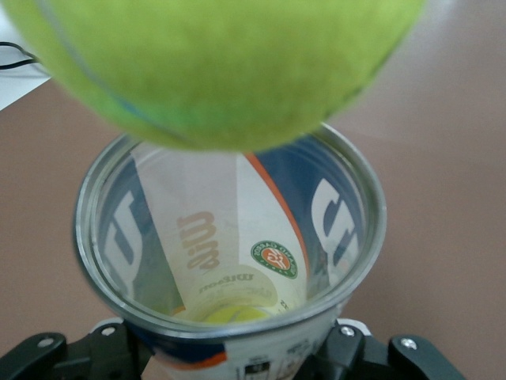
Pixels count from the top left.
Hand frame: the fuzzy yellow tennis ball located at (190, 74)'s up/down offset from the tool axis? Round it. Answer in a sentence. Measured in the wrist cam image, the fuzzy yellow tennis ball located at (190, 74)'s vertical distance from the end effector's aim line is 0.10 m up.
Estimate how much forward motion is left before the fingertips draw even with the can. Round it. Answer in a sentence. The along-axis distance from the fingertips to the can works out to 0.04 m.
